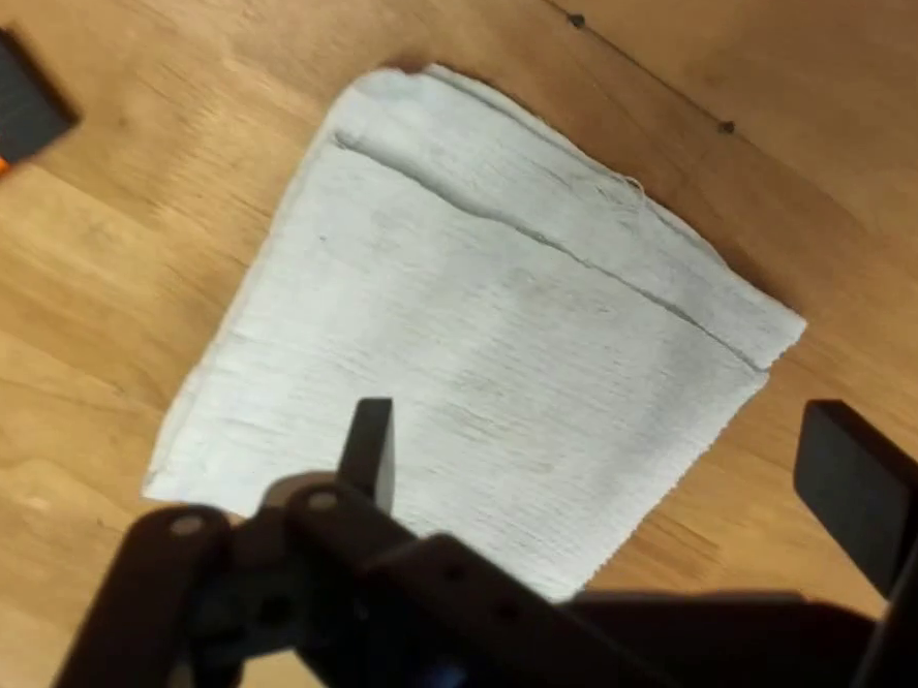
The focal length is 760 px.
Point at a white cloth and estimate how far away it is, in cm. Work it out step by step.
Pixel: (478, 286)
Edges: (256, 258), (676, 482)
Size in pixels = √((676 − 256)² + (482 − 258)²) = 476 px
Real size ≈ 20.2 cm
Distance = focal length × real size ÷ size in pixels = 760 × 20.2 ÷ 476 = 32.3 cm
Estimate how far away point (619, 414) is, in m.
0.321
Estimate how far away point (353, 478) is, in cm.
12.5
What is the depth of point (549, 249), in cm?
29.2
